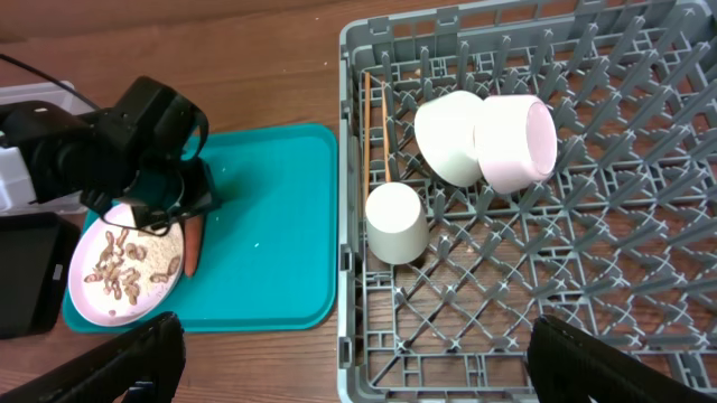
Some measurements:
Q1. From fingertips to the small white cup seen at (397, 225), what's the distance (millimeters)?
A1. About 272mm

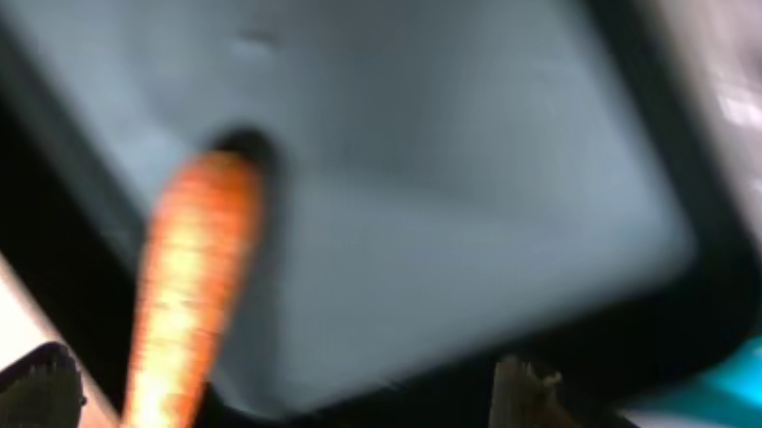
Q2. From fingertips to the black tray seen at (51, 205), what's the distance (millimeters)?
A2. About 155mm

